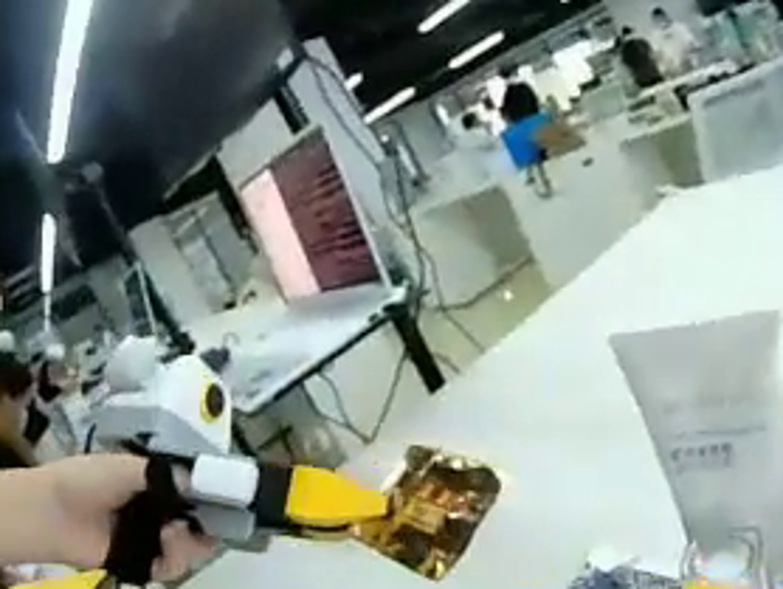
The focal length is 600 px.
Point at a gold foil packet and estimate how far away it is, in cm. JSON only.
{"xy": [443, 491], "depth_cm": 26.2}
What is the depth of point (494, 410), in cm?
64.0
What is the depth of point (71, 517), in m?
0.29
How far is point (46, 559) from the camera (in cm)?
29.0
